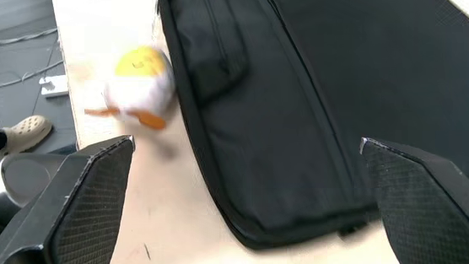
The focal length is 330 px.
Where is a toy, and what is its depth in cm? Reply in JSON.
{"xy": [139, 90], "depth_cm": 25.6}
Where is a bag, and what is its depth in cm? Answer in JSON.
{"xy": [309, 45], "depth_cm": 30.2}
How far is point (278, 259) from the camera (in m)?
0.207
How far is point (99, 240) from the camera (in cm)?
7.4
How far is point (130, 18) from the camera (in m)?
0.352
